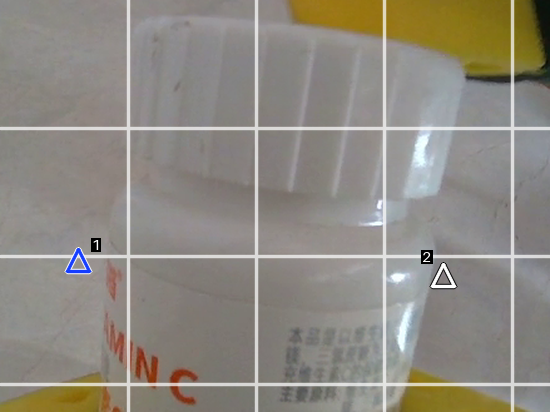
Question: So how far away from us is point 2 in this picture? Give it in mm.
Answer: approximately 402 millimetres

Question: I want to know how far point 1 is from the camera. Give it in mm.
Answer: approximately 326 millimetres

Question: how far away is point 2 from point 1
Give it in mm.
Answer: approximately 279 millimetres

